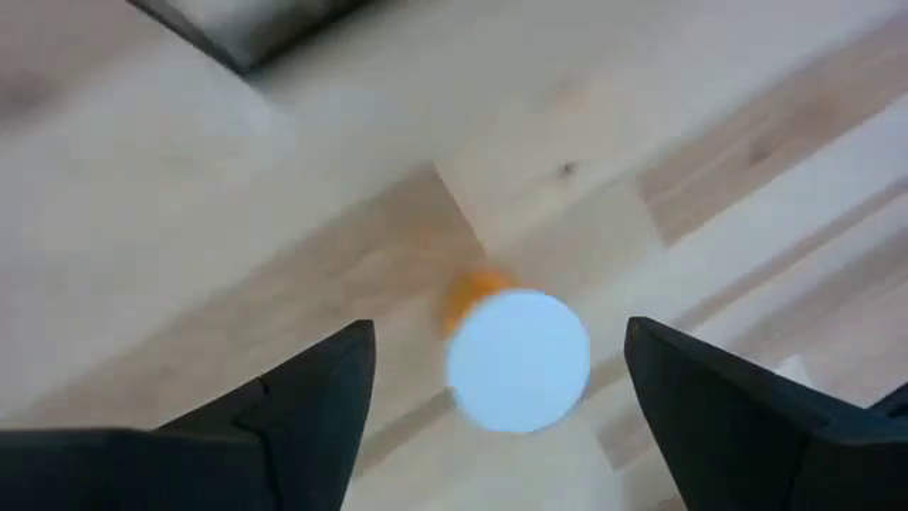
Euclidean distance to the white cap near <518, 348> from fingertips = 0.025 m
